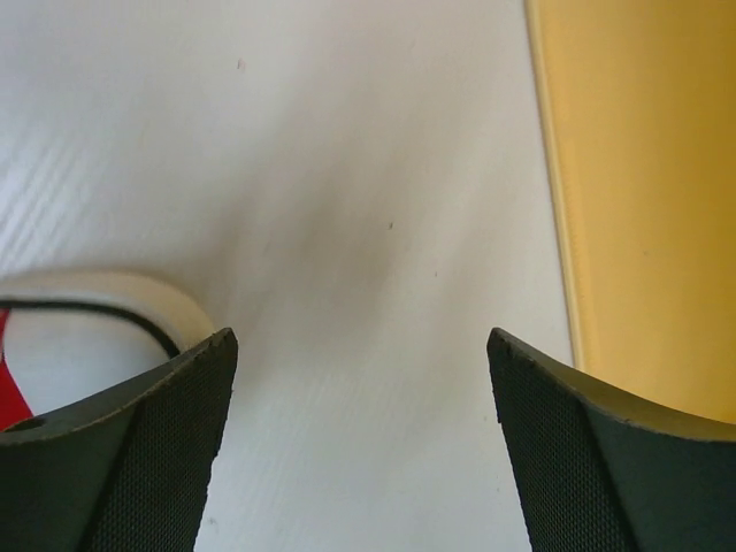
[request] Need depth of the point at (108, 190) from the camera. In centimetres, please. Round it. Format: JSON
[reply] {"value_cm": 17}
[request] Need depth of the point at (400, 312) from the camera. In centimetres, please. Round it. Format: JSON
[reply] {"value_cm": 22}
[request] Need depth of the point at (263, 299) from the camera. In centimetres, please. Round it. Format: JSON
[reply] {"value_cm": 20}
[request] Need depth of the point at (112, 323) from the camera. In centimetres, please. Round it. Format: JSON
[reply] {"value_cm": 14}
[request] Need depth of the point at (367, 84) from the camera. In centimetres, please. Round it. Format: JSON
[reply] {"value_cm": 20}
